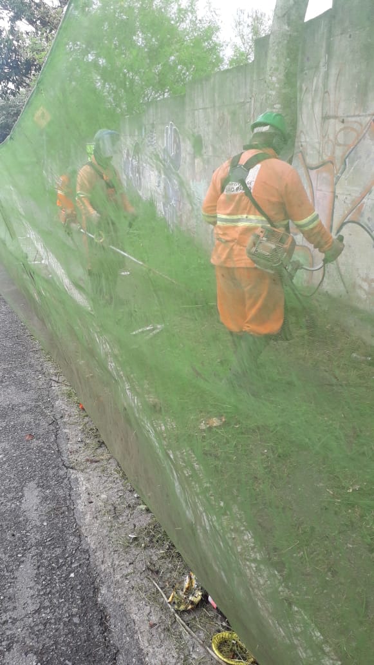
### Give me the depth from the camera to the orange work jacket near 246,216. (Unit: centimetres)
about 455.7 cm

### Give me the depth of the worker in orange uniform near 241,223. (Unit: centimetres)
about 461.0 cm

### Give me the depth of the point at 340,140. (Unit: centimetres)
about 372.0 cm

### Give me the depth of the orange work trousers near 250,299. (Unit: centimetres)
about 482.7 cm

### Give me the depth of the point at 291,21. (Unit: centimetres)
about 402.3 cm

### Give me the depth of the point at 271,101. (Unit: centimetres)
about 406.8 cm

